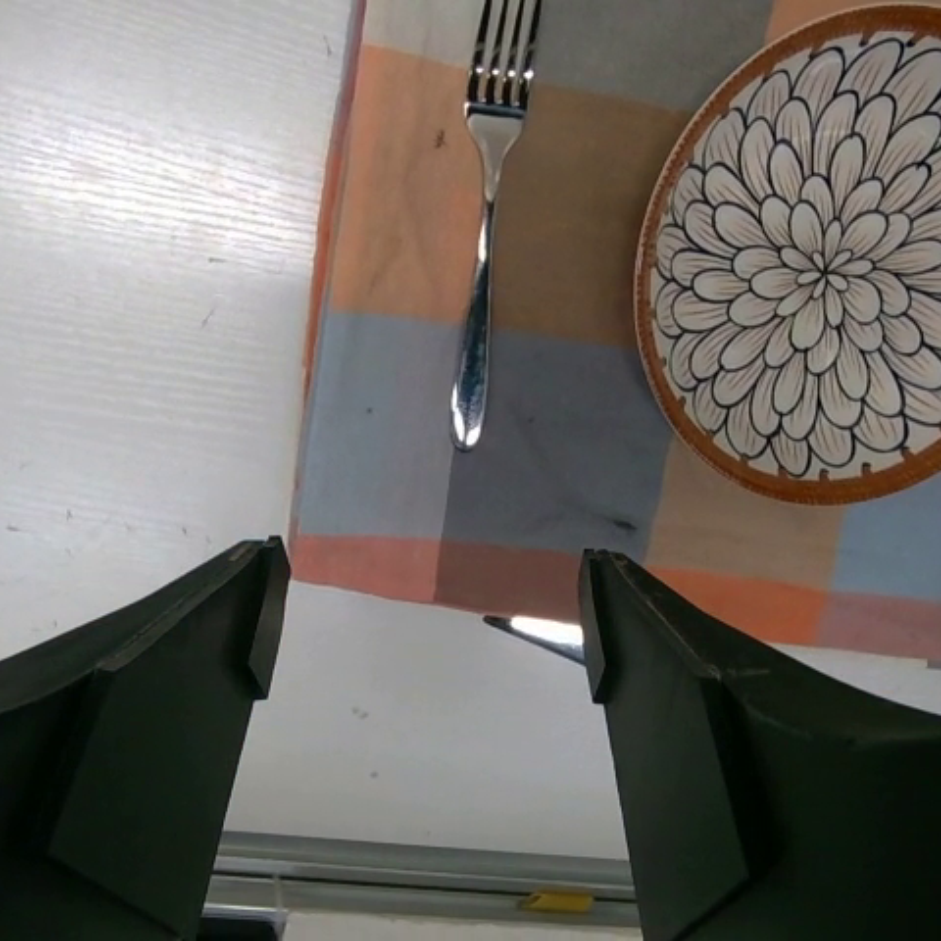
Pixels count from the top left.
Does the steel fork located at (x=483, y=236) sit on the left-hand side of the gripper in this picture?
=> No
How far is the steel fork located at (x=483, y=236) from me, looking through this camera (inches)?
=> Around 13.0 inches
